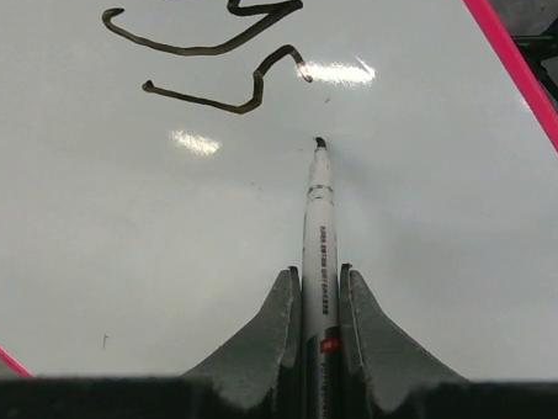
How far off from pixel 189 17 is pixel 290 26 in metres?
0.035

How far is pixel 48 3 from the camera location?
0.640 ft

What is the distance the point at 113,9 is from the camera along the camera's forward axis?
0.622ft

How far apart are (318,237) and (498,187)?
0.253 ft

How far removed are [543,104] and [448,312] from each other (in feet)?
0.298

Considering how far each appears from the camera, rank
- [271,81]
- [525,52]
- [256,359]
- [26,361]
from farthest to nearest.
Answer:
[525,52] → [26,361] → [271,81] → [256,359]

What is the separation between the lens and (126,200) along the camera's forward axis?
0.229m

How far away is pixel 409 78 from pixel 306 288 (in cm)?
8.4

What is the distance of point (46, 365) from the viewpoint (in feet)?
0.977

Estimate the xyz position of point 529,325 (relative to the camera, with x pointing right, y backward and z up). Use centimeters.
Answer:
(10.1, -20.6, -4.7)

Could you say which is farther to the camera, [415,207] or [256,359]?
[415,207]

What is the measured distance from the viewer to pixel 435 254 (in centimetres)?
20.2

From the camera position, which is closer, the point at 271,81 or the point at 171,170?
the point at 271,81

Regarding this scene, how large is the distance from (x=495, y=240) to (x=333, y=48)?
0.092 metres

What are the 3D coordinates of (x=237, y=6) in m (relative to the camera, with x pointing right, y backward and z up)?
(-0.013, -0.178, 0.066)

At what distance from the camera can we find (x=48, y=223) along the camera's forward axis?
0.247 meters

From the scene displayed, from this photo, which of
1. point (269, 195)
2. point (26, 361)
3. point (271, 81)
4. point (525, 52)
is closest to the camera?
point (271, 81)

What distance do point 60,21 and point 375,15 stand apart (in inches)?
4.38

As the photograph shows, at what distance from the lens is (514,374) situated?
0.718 ft

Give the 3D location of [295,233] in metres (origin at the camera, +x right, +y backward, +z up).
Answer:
(0.007, -0.215, -0.010)

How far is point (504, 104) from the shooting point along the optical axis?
0.170 meters

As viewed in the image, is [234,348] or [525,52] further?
[525,52]

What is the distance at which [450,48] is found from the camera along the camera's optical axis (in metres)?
0.167
